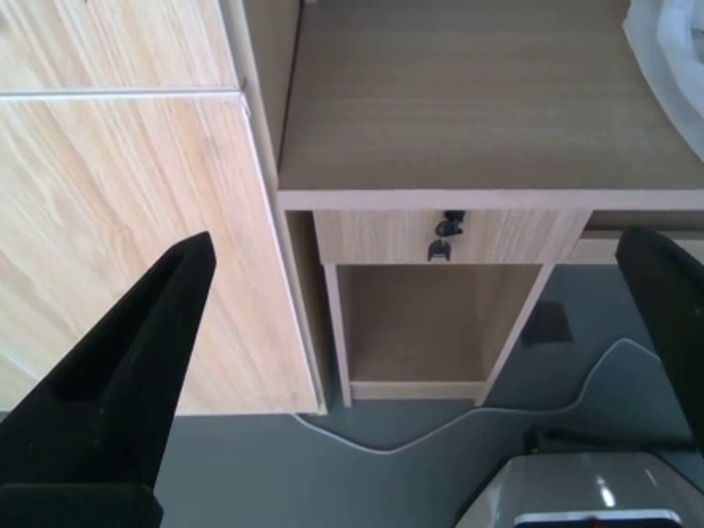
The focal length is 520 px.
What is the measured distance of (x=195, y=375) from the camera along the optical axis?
891 millimetres

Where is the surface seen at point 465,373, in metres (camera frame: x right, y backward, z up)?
(0.217, -0.988, -0.210)

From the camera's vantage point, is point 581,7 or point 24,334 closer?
point 581,7

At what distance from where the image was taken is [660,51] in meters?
0.53

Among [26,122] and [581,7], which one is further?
[581,7]

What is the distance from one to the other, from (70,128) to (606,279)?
1.16 meters

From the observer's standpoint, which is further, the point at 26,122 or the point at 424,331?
the point at 424,331

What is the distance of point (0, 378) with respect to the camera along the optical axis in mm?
969

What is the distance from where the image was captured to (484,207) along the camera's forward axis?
50.2 cm

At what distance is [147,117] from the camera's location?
43.1cm

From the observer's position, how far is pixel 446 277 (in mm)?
1103

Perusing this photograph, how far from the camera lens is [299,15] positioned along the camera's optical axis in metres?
0.66

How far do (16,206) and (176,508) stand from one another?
2.428ft

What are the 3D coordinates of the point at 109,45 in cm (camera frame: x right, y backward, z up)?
(-17.3, -37.8, 15.7)

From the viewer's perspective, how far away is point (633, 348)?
43.91 inches

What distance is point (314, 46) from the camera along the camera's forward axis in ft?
2.04

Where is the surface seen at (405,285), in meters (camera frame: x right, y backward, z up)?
(0.114, -1.099, -0.046)

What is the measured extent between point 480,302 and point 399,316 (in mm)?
164

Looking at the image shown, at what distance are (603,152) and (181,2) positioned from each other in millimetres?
401

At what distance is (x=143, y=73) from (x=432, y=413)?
34.96 inches

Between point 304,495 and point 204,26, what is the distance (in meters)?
0.91

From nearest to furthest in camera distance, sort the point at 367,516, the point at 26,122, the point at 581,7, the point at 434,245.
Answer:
the point at 26,122
the point at 434,245
the point at 581,7
the point at 367,516

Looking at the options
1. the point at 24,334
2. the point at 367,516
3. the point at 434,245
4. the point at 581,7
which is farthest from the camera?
the point at 367,516
